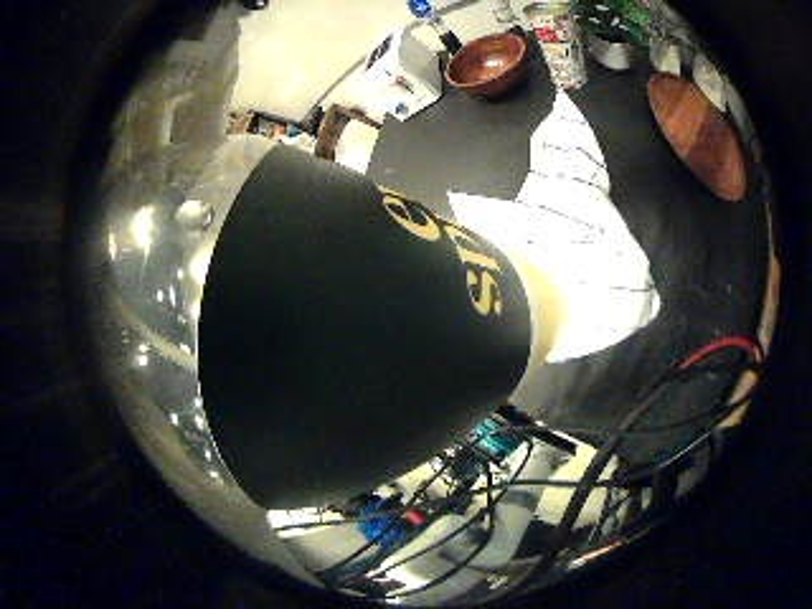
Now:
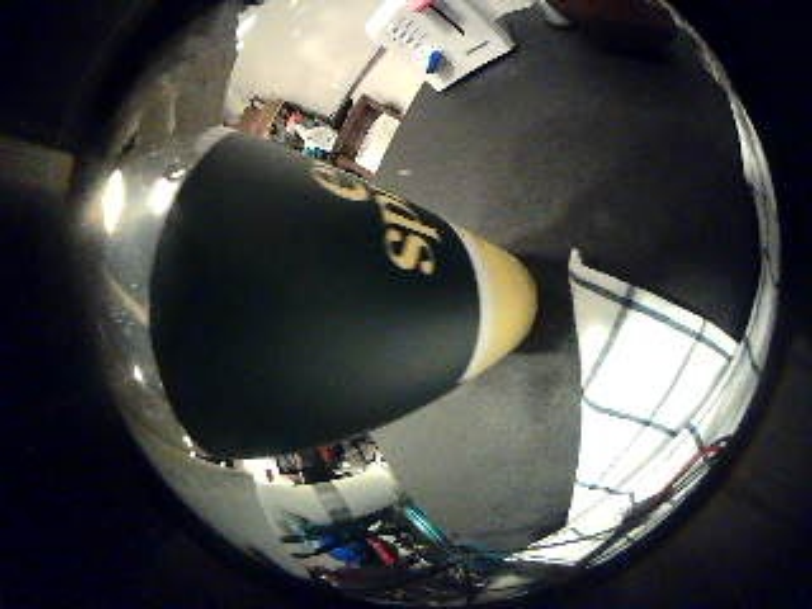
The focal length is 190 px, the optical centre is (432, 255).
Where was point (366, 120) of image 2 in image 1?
[338, 125]
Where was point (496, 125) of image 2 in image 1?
[431, 147]
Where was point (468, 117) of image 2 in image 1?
[419, 142]
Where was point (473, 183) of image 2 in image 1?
[423, 174]
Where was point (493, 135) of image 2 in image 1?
[430, 152]
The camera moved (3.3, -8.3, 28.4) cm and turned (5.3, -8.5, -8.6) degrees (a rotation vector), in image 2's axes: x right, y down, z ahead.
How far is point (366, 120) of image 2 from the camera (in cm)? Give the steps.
Same point in image 1: (338, 125)
Lens distortion: too large to triangulate
Depth by eye ≈ 85.9 cm
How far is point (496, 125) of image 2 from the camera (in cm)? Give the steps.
Same point in image 1: (431, 147)
Lens distortion: too large to triangulate
Depth by eye ≈ 17.4 cm
